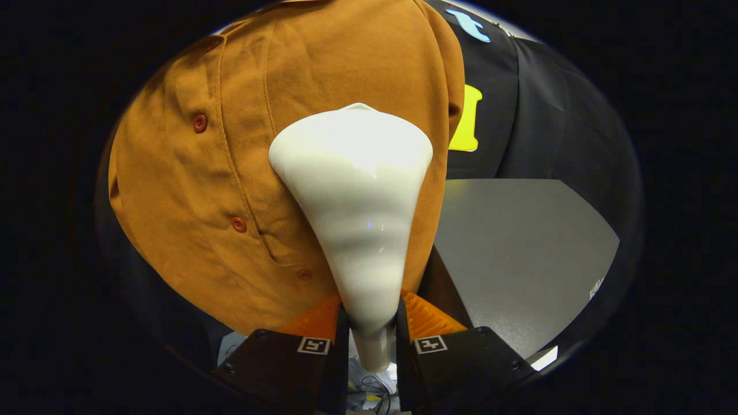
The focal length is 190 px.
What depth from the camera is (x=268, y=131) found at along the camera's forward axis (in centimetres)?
9.5

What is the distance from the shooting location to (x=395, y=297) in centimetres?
10.8

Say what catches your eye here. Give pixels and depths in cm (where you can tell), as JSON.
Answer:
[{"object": "grey table", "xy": [519, 242], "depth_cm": 16.7}, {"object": "shirt", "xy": [230, 173], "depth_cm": 9.8}, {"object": "steamer", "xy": [352, 202]}]

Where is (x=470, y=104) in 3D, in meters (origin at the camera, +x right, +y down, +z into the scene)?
(0.356, -0.468, 0.505)

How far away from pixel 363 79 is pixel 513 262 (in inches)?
8.63

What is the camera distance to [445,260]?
0.162m

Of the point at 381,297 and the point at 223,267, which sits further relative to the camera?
the point at 223,267

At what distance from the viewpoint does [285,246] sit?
0.138 metres

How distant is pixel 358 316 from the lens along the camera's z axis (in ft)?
0.335

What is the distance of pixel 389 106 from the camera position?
0.337ft

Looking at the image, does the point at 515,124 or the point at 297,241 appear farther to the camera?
the point at 515,124

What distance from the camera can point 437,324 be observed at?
0.277ft

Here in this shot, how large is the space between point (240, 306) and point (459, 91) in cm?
33.9

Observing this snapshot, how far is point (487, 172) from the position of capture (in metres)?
0.748

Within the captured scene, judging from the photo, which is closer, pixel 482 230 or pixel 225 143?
pixel 225 143

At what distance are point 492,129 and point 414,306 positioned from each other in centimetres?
83.0

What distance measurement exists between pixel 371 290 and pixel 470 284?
0.306ft

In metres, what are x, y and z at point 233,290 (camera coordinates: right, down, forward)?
(-0.159, 0.098, 0.155)
